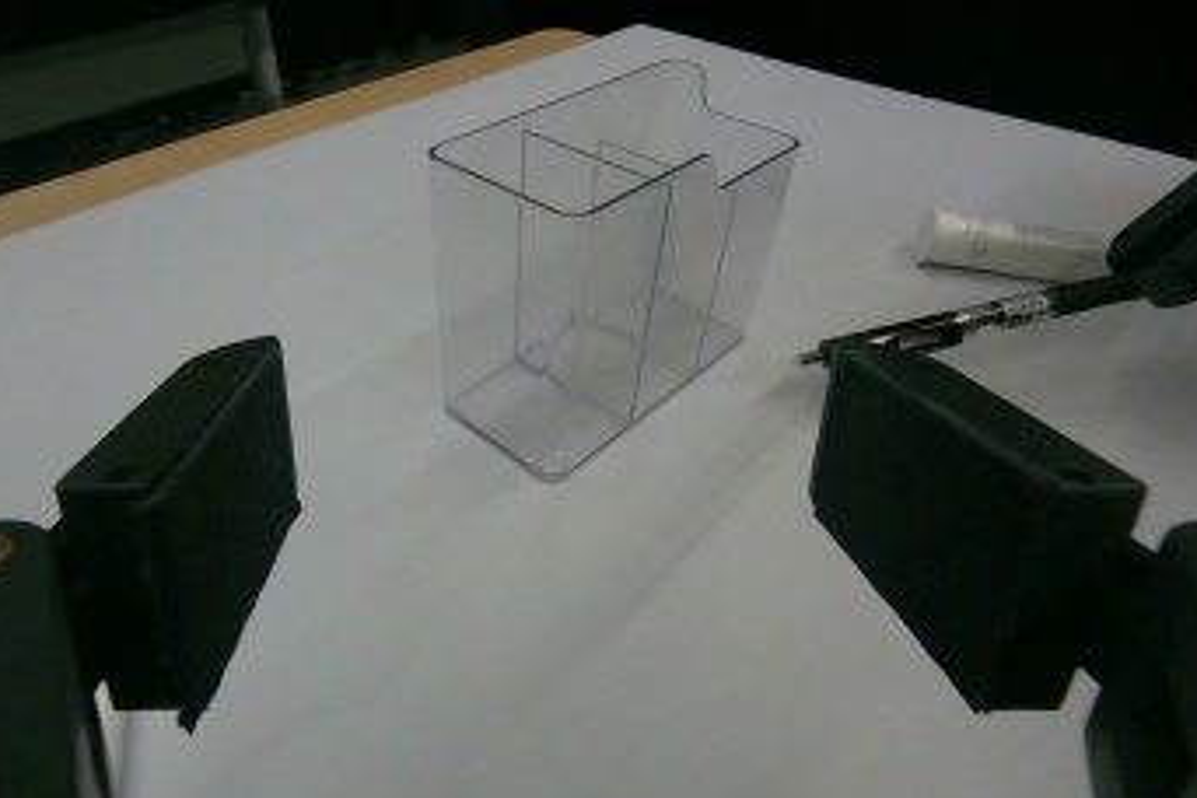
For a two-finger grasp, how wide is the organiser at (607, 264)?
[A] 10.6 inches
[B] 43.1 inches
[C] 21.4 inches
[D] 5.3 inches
D

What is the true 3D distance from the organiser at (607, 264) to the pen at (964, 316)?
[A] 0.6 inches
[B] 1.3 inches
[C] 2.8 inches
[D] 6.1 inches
D

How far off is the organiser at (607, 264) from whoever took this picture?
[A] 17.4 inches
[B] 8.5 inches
B

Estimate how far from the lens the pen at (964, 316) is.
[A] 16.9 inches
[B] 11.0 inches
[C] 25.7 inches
B

